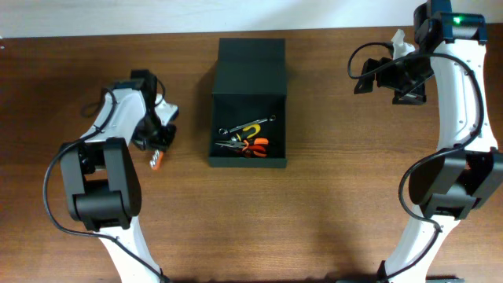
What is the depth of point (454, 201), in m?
0.535
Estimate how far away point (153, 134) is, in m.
0.817
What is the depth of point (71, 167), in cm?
51.3
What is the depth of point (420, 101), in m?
0.752
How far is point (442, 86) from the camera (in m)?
0.560
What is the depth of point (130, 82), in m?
0.693
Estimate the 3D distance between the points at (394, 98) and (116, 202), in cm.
63.4
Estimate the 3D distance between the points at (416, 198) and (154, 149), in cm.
57.8
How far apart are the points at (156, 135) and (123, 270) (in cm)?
31.5
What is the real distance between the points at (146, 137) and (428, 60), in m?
0.597
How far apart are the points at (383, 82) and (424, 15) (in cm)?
13.9
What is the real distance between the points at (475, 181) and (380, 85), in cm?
26.2
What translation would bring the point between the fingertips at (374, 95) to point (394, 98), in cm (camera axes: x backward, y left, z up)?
-0.5, -4.7, -0.7
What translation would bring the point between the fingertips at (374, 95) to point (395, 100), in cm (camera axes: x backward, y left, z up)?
0.3, -4.7, -1.1
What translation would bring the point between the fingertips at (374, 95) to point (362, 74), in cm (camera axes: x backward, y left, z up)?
5.0, 4.3, 3.9
